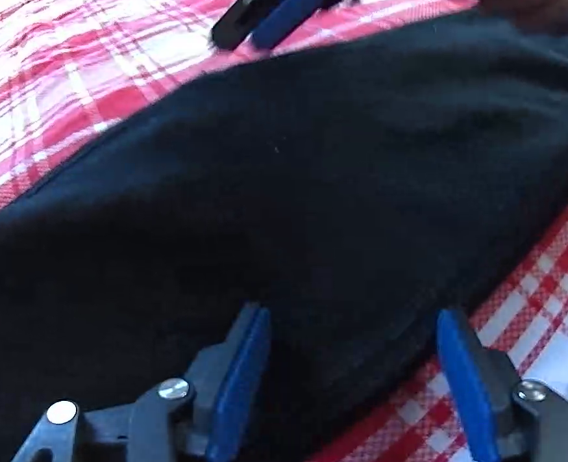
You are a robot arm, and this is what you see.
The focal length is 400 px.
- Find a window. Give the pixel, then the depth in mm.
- not in this picture
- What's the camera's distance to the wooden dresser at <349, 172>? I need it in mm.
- no wooden dresser visible
- Tell me which of the surface at <21, 228> and the surface at <352, 118> is more distant from the lens.
- the surface at <352, 118>
- Where along the depth axis is the dark pants at <246, 197>, counting from the camera? I need it in mm.
- 154 mm
